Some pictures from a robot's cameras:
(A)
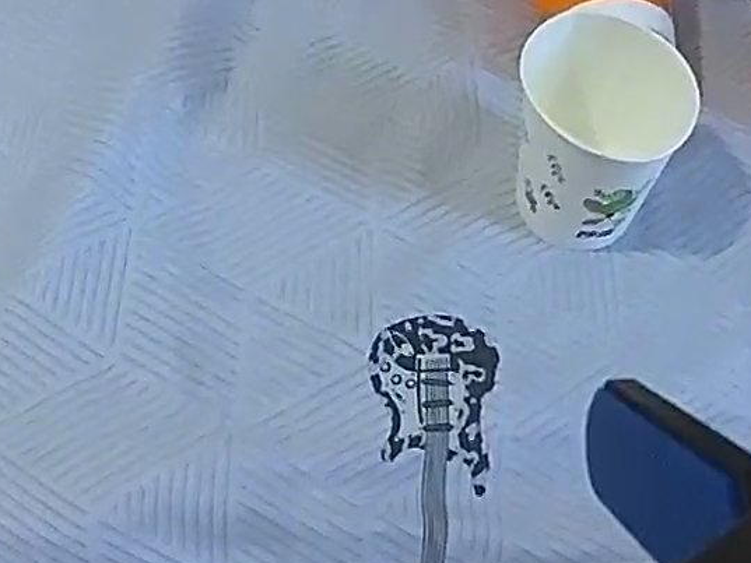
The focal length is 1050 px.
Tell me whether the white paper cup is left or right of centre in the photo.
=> right
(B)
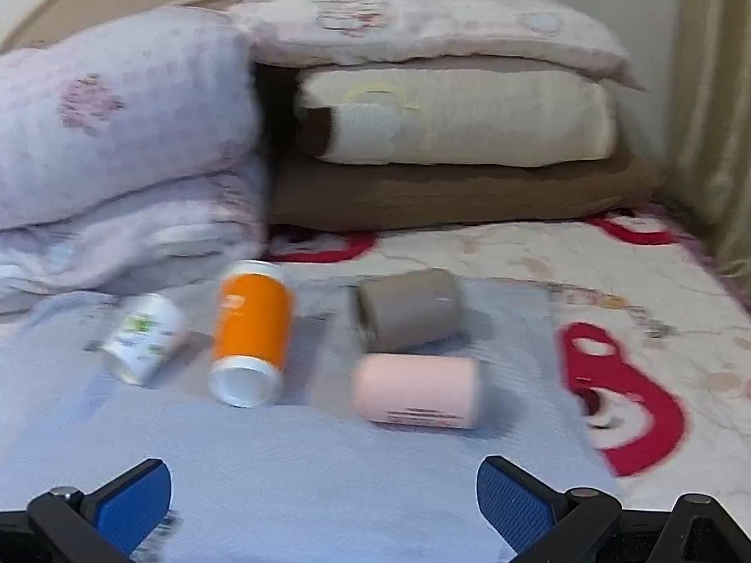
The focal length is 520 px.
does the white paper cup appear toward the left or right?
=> left
